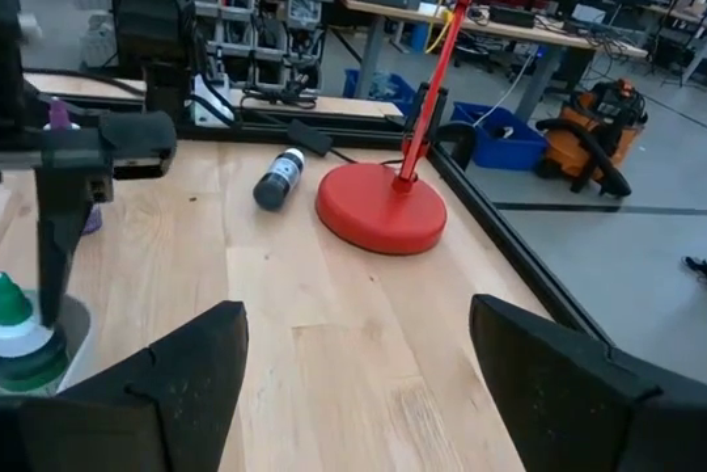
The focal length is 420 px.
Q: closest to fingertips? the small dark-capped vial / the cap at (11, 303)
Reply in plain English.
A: It would be the cap.
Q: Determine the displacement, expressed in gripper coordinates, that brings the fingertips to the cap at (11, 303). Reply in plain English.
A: Move the gripper 144 mm to the left, 33 mm down and 63 mm forward.
